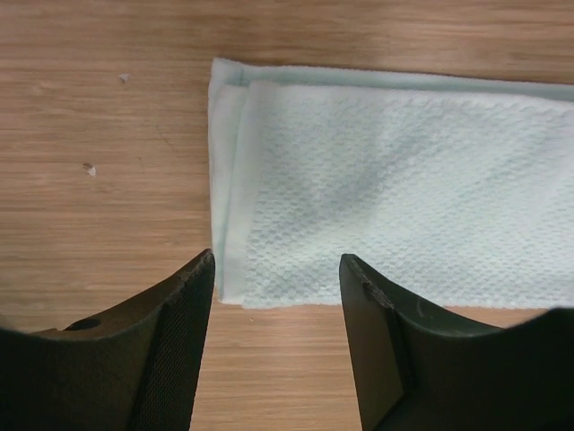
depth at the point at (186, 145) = 17 centimeters
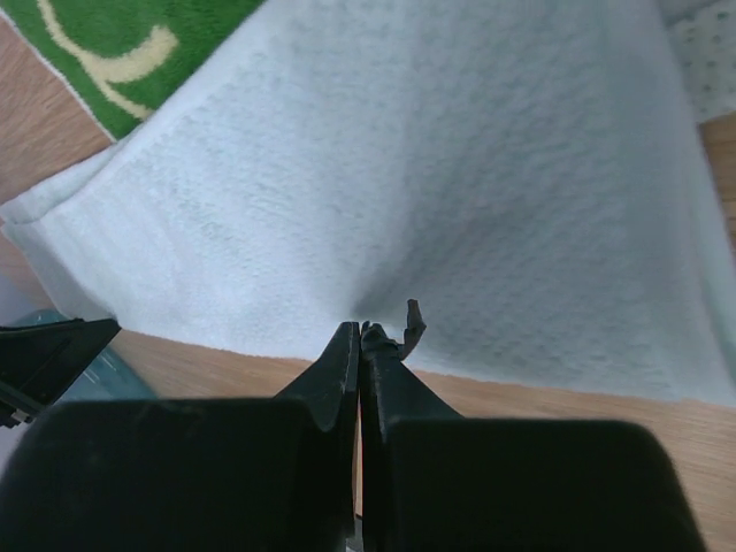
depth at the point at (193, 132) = 16 centimeters
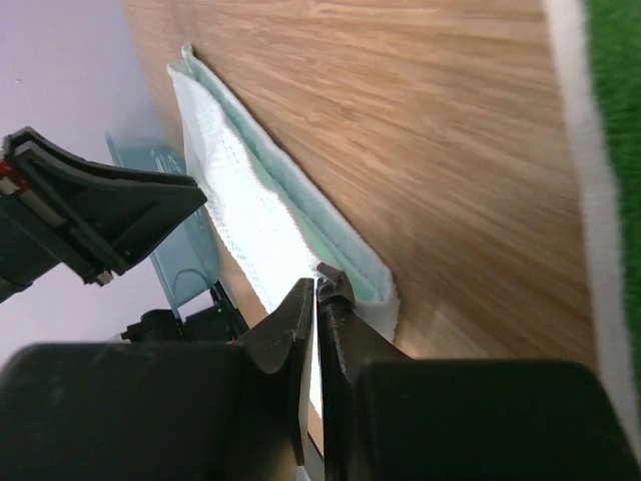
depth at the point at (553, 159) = 7 centimeters
